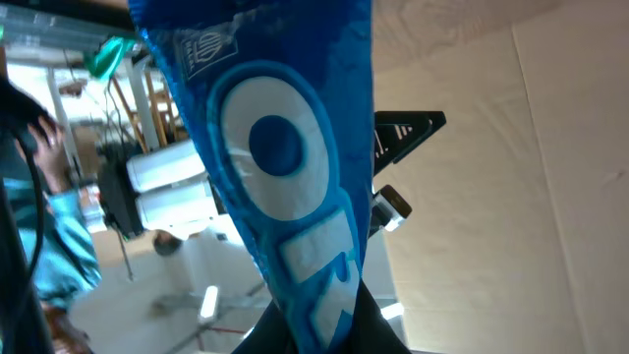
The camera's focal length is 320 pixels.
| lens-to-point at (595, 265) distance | 67.3 cm. |
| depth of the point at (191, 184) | 46.9 cm. |
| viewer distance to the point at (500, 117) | 72.3 cm. |
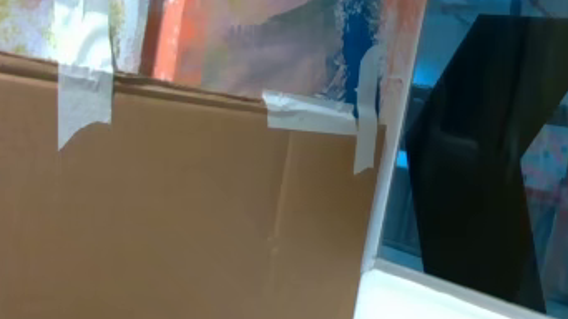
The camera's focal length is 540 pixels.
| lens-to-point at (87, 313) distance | 56.0 cm. |
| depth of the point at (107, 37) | 53.6 cm. |
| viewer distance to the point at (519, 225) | 76.2 cm. |
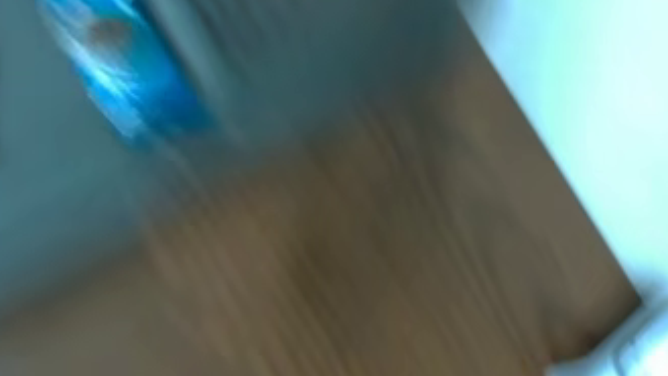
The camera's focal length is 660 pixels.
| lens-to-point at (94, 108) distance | 42.7 cm. |
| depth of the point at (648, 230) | 56.1 cm. |
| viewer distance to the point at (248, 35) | 51.5 cm. |
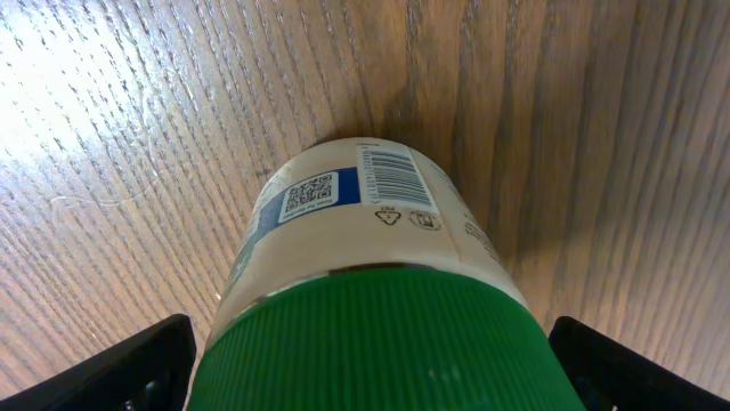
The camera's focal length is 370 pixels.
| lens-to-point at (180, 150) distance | 10.6 cm. |
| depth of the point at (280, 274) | 6.8 cm. |
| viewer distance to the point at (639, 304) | 15.3 cm. |
